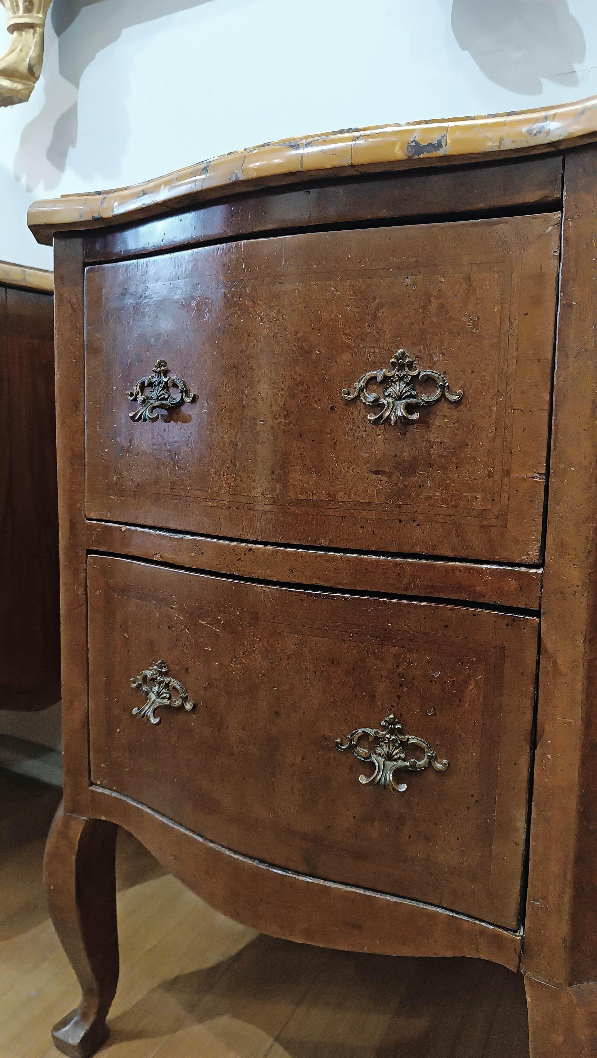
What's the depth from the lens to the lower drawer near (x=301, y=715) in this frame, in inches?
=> Somewhere near 34.2 in.
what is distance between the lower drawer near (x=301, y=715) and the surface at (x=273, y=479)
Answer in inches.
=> Looks like 9.2 in.
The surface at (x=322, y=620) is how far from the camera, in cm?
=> 84.8 cm.
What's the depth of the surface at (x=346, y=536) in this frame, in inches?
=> Close to 32.7 in.
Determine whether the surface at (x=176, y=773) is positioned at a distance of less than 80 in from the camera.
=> Yes.
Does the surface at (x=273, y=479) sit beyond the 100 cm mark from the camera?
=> No.
